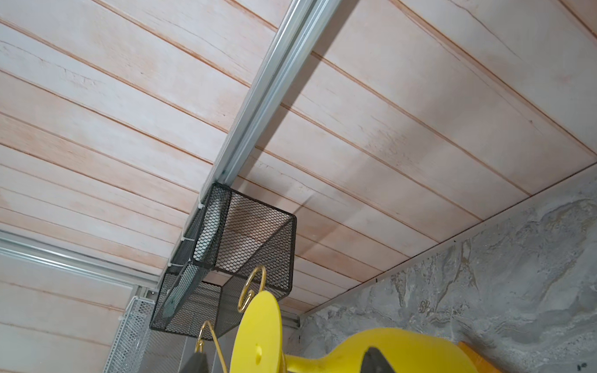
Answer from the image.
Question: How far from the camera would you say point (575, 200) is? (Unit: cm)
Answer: About 36.4 cm

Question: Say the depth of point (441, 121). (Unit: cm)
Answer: About 36.1 cm

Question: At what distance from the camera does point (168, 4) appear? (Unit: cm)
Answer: About 29.6 cm

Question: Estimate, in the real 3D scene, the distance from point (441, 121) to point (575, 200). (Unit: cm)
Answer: About 17.9 cm

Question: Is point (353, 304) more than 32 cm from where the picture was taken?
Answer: Yes

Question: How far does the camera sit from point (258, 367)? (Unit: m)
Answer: About 0.176 m

